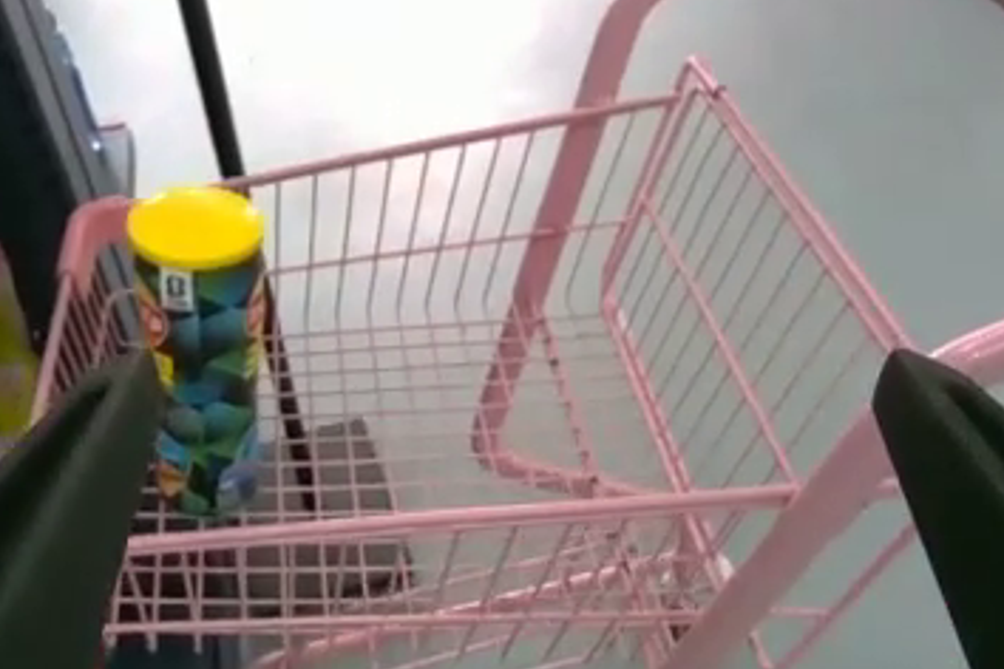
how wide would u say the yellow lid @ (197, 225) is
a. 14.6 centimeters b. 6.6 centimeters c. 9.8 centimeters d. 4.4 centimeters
b. 6.6 centimeters
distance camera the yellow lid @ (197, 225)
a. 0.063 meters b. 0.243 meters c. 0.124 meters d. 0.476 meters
d. 0.476 meters
